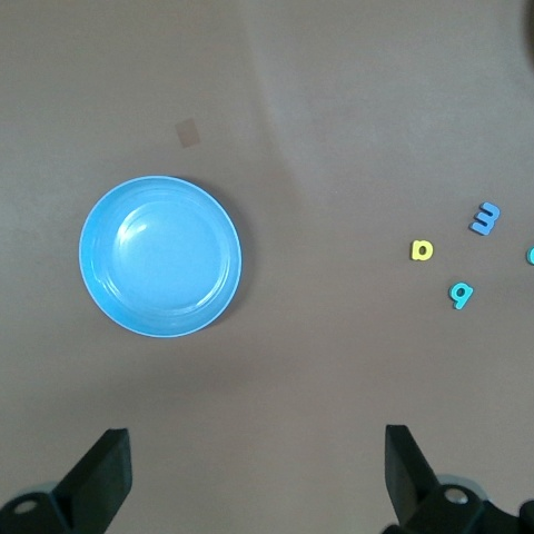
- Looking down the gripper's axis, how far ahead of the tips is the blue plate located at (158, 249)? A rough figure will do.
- Estimated 382 millimetres.
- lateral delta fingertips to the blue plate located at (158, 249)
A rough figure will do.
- That's 152 millimetres left.
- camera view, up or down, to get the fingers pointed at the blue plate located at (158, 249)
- Up, as the camera sees it.
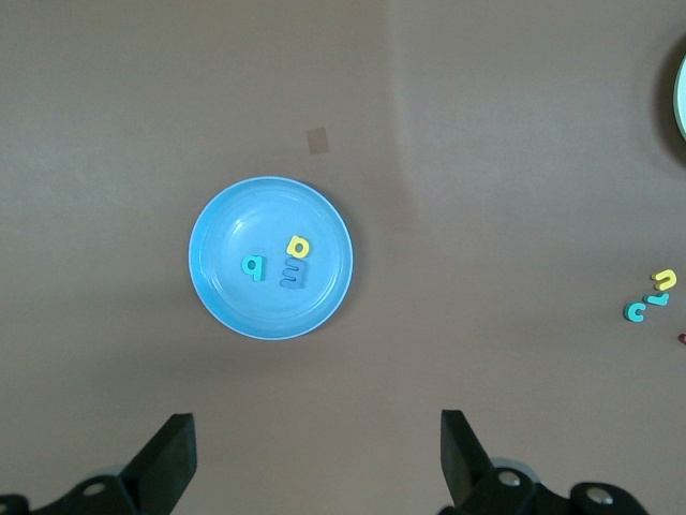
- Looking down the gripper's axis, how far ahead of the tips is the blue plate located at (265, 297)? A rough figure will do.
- Estimated 361 millimetres.
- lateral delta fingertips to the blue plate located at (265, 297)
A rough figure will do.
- That's 93 millimetres left.
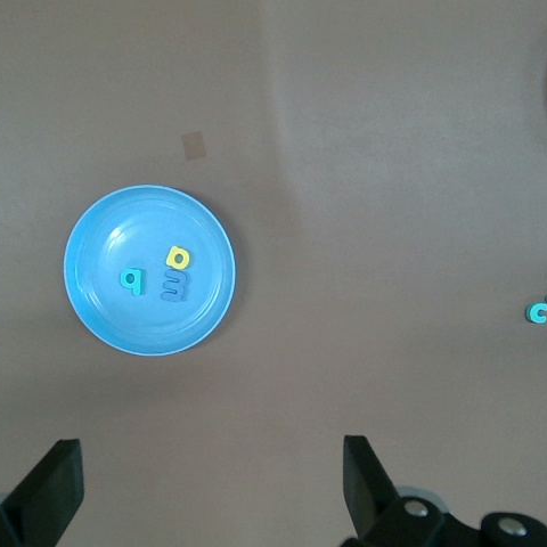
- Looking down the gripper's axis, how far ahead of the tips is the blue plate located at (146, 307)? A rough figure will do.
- Estimated 369 millimetres.
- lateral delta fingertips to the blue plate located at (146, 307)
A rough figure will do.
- That's 107 millimetres left.
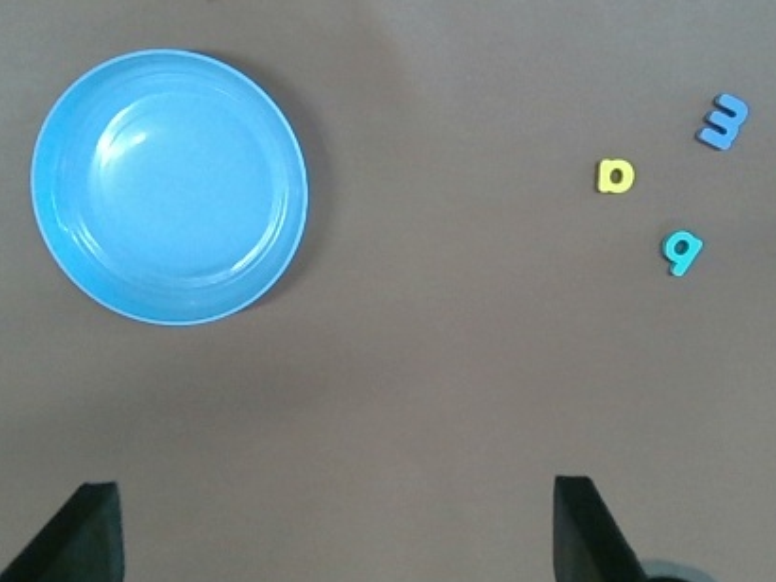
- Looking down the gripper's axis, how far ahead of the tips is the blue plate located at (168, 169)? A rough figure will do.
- Estimated 380 millimetres.
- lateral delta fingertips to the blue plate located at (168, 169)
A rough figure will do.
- That's 151 millimetres left.
